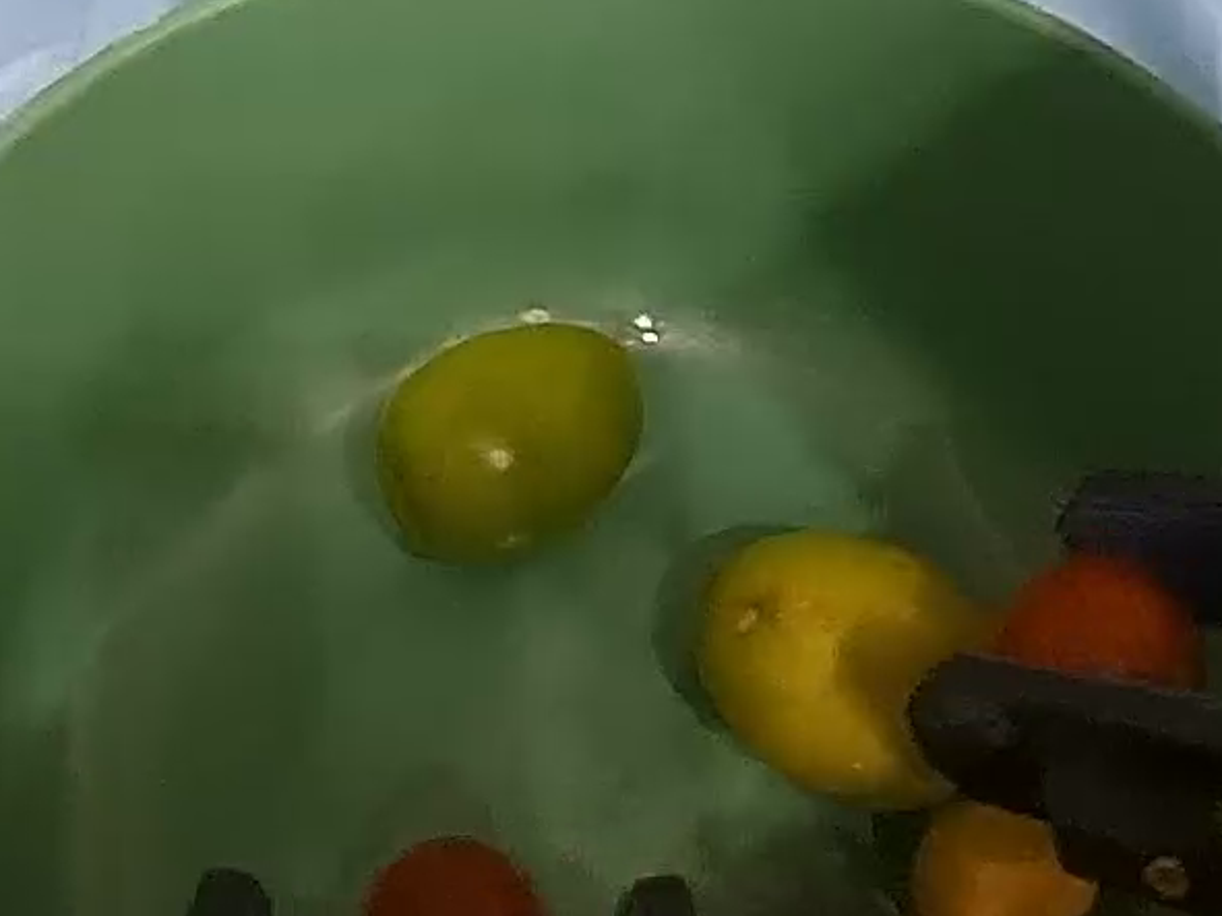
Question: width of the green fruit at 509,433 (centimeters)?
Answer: 4.3 cm.

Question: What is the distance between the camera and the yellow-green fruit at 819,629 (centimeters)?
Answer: 16.0 cm.

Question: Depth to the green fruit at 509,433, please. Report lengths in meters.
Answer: 0.182 m.

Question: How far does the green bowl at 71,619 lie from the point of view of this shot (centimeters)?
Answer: 18.0 cm.

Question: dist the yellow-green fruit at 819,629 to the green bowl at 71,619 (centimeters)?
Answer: 10.6 cm.

